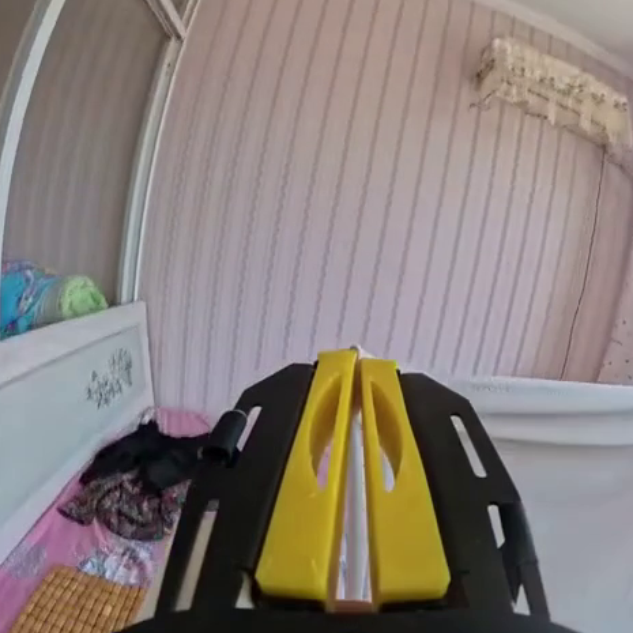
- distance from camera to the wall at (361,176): 5.6 feet.
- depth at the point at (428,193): 5.6 feet.
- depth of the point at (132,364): 5.3 feet.
